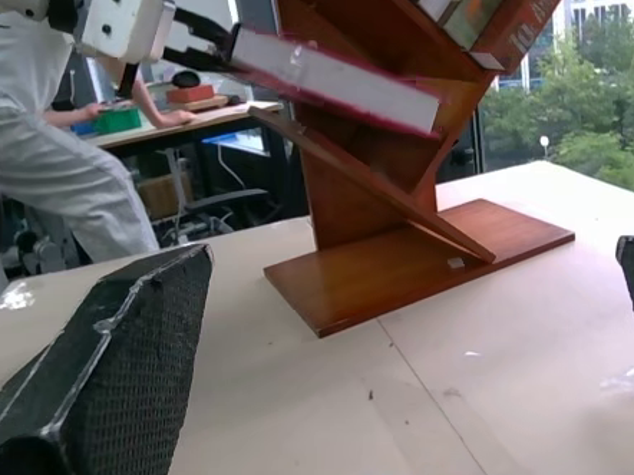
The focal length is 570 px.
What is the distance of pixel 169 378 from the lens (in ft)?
0.275

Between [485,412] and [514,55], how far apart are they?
26.0 centimetres

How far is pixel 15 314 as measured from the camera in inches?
25.55

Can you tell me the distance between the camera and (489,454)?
1.042ft

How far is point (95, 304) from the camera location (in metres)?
0.076

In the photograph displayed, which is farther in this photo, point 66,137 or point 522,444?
point 66,137

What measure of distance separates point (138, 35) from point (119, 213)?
1062 mm

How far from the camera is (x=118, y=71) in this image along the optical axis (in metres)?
0.348

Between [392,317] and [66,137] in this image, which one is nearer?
[392,317]

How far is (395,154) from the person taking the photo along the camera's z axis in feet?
1.661

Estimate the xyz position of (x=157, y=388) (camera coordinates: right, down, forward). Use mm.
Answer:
(-21, 20, 80)

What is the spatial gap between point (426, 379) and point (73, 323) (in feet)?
1.132

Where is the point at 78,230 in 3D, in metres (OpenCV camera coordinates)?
(-0.532, -0.018, 1.311)

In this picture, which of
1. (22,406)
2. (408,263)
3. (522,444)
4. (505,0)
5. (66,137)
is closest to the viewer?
(22,406)

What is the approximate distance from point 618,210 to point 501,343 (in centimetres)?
27.8

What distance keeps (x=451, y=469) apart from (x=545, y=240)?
29.2 centimetres

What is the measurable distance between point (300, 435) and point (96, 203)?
1068 millimetres

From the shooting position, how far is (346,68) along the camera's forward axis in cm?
38.5

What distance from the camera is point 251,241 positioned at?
699 millimetres

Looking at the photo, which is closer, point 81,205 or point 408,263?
point 408,263

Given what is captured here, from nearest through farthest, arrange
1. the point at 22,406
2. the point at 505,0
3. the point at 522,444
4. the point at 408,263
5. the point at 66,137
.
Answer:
the point at 22,406 → the point at 522,444 → the point at 505,0 → the point at 408,263 → the point at 66,137

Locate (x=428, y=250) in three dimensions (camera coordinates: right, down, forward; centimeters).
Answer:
(11.4, 1.3, 57.1)

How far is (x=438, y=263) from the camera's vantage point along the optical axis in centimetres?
53.7
